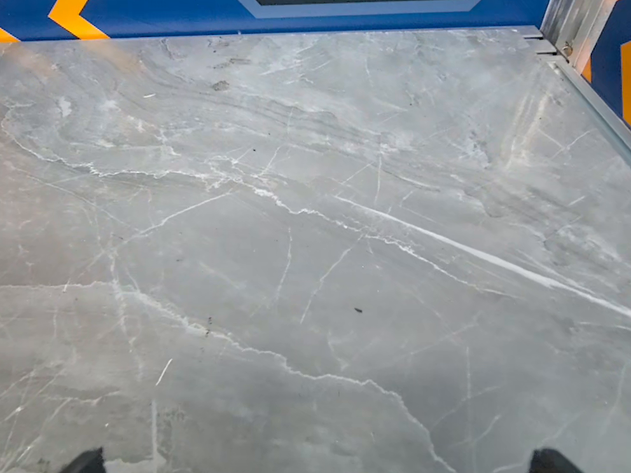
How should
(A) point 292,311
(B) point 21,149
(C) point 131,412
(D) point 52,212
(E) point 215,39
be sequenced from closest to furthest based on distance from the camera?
(C) point 131,412 → (A) point 292,311 → (D) point 52,212 → (B) point 21,149 → (E) point 215,39

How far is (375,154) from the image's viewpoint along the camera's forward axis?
28.8 centimetres

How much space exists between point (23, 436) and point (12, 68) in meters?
0.297

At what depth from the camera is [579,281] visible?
22.4 cm

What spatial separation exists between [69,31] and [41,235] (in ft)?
0.881

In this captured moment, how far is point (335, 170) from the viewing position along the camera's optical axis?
0.276 metres

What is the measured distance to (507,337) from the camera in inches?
7.99

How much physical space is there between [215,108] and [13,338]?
190 mm

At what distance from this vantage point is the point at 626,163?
0.295 m

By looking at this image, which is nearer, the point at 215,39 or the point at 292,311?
the point at 292,311

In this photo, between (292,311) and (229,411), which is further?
(292,311)

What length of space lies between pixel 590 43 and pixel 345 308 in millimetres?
378

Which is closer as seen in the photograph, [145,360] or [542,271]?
[145,360]

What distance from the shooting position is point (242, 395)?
0.183 metres

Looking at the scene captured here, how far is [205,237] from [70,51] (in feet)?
0.811

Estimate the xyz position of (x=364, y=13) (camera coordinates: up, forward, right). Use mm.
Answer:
(209, 427, 49)

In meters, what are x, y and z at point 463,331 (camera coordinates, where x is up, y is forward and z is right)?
(-0.042, 0.204, 0.070)

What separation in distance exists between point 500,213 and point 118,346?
0.711ft

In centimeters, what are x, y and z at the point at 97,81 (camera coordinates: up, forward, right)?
(11.5, 33.8, -17.3)

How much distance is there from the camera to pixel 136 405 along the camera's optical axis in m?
0.180

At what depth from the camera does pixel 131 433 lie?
172mm

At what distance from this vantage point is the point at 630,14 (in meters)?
0.361

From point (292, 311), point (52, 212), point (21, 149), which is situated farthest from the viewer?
point (21, 149)
